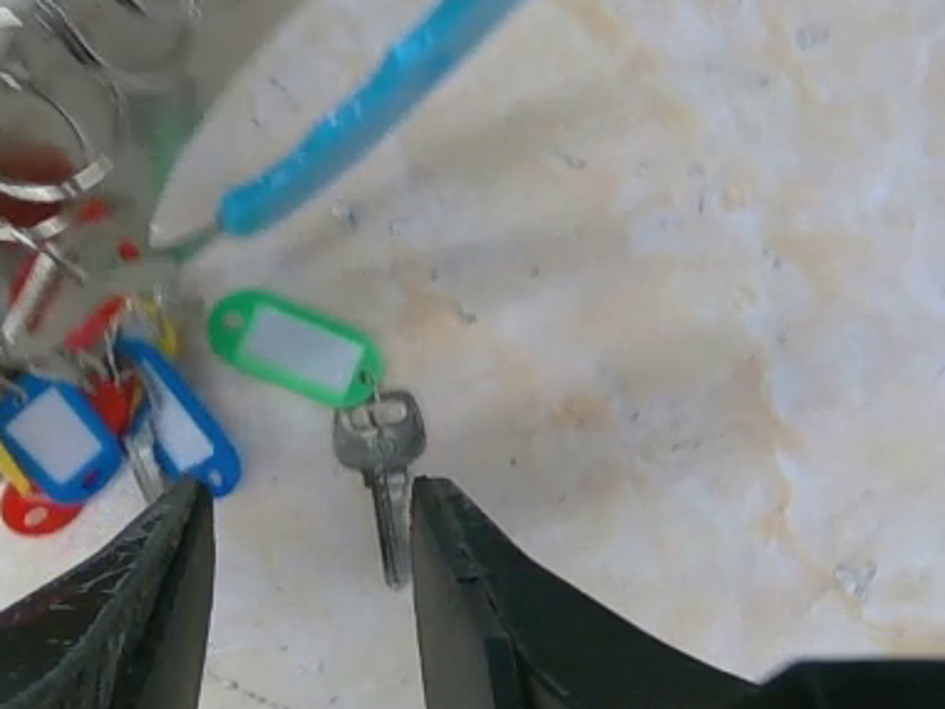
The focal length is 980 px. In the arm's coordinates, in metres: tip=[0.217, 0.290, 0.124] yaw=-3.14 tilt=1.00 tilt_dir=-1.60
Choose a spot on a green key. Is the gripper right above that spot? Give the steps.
Green key: at (279, 340)
Going straight down, the gripper lands at: (299, 491)
Offset right in the picture ≈ -0.006 m
Offset up in the picture ≈ 0.041 m
Picture right, in the arm's axes = (cos(yaw), sin(yaw)) = (cos(-3.14), sin(-3.14)) = (-1.000, -0.002)
Picture up, in the arm's axes = (-sin(yaw), cos(yaw)) = (0.002, -1.000)
Move = offset right * picture right + offset up * picture up = -0.006 * (-1.000, -0.002) + 0.041 * (0.002, -1.000) = (0.006, -0.041) m
Goal = tip + move = (0.217, 0.290) + (0.006, -0.041) = (0.223, 0.249) m
Distance to move = sqrt(0.006^2 + (-0.041)^2) = 0.041 m
Lined up (within 0.02 m)? 0.041 >= 0.02, so no
